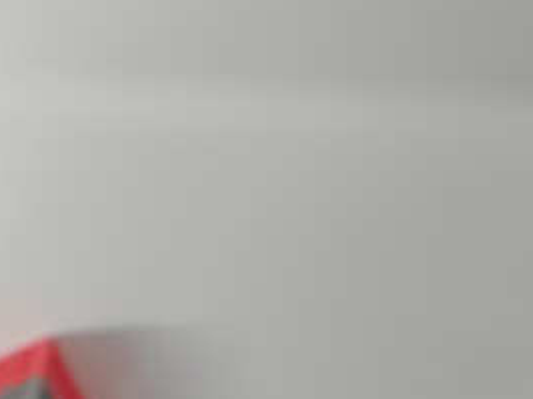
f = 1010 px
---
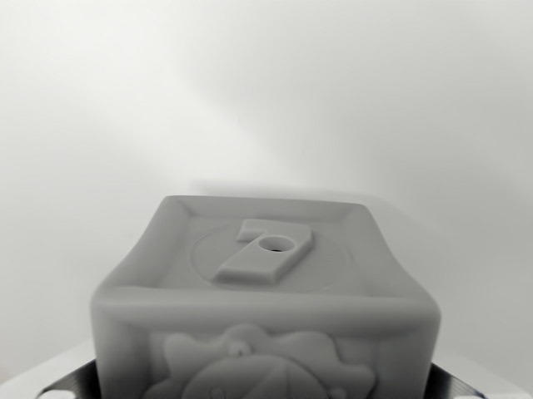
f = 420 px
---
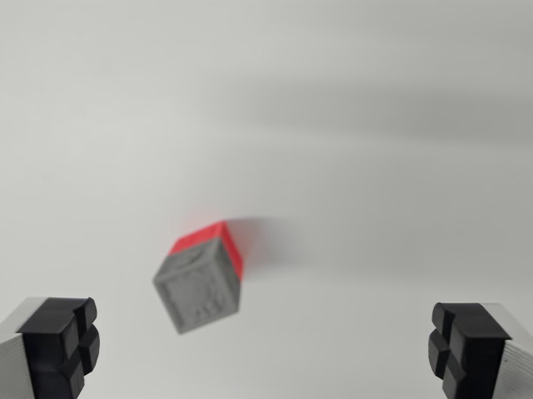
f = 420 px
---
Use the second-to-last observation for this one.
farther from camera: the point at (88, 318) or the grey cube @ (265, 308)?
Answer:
the point at (88, 318)
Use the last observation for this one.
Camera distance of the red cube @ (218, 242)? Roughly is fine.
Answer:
0.38 metres
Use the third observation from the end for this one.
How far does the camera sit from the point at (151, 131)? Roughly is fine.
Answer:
0.44 metres
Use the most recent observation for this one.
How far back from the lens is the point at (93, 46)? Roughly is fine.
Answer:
0.40 metres
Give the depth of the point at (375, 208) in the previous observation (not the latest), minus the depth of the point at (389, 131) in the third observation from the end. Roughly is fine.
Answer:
-0.32 metres
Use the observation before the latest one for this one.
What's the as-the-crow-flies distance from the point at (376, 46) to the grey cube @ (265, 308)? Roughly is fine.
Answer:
0.08 metres
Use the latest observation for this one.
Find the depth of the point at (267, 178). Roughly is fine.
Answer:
0.43 metres
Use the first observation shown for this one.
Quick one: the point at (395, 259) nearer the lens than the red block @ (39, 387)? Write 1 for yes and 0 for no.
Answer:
0
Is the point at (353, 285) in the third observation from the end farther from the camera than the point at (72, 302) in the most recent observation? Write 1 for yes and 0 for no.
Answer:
1
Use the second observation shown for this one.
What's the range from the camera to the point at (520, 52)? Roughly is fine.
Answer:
0.12 metres
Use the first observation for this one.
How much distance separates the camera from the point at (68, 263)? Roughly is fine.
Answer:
0.44 metres
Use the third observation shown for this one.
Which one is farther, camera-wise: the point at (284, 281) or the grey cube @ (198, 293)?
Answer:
the point at (284, 281)
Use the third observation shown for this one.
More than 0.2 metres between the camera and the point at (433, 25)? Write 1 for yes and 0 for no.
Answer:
1
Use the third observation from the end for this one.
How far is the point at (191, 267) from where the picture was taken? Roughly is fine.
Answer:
0.45 metres
